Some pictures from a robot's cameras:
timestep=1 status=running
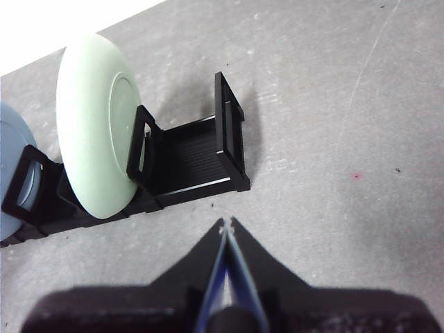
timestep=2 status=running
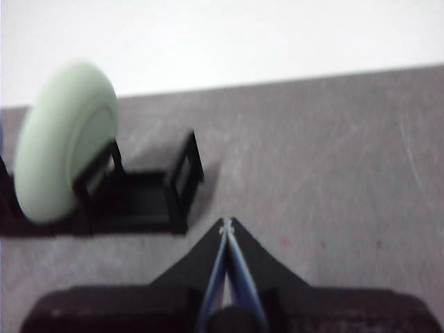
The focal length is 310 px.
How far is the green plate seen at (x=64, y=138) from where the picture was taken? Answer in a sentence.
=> It's roughly 30.1 cm from the lens.
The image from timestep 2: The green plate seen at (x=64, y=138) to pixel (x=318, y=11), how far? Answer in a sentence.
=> I'd say 60.5 cm.
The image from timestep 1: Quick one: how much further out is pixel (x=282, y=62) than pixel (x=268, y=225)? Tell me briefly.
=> Around 11.6 cm, I think.
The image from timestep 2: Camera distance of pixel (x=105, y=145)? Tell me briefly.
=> Around 41.1 cm.
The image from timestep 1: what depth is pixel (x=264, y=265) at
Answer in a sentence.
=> That's 8.9 cm.
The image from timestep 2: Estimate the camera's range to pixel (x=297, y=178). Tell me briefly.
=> 41.6 cm from the camera.
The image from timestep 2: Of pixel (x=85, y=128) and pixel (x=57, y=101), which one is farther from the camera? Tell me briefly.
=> Looks like pixel (x=85, y=128).
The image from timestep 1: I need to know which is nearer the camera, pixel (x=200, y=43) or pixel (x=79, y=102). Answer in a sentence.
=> Pixel (x=79, y=102) is nearer the lens.
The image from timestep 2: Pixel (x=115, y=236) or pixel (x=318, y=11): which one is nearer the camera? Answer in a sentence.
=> The nearer one is pixel (x=115, y=236).
